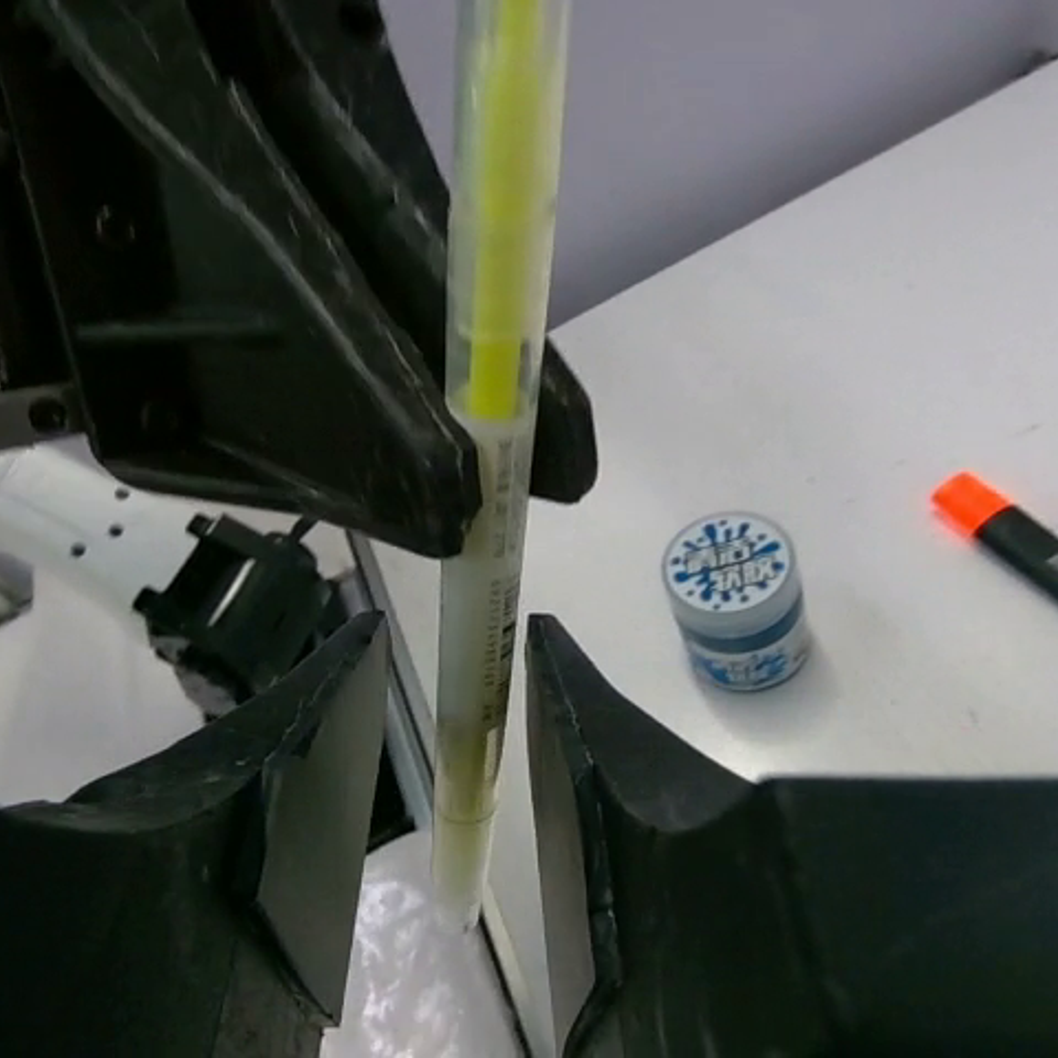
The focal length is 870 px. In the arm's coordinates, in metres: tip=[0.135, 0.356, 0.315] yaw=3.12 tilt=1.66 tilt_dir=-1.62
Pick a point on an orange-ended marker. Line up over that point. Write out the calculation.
Orange-ended marker: at (975, 508)
Where the gripper would land: (452, 633)
Gap right in the image ≈ 0.168 m
Gap up in the image ≈ 0.230 m
Image right, in the arm's axes = (cos(yaw), sin(yaw)) = (cos(3.12), sin(3.12)) = (-1.000, 0.022)
Image up, in the arm's axes = (-sin(yaw), cos(yaw)) = (-0.022, -1.000)
Move = gap right × image right + gap up × image up = 0.168 × (-1.000, 0.022) + 0.230 × (-0.022, -1.000) = (-0.173, -0.226) m
Target = tip + move = (0.135, 0.356) + (-0.173, -0.226) = (-0.038, 0.130) m
Distance to move = √((-0.173)² + (-0.226)²) = 0.285 m
Already lined up (within 0.02 m)? 0.285 ≥ 0.02, so no
